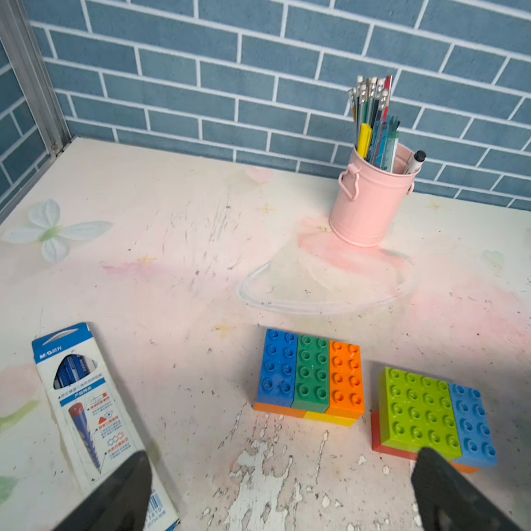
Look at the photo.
Input: Which direction, left or right, do you sweep the orange brick at pixel (346, 406) to get it farther from the gripper, as the camera sees it?
Output: Right
Input: Seen from the wrist camera, if the arm fetches the orange brick at pixel (346, 406) and brings it back to the gripper's starting point, is the trip back a move to the left?
Output: Yes
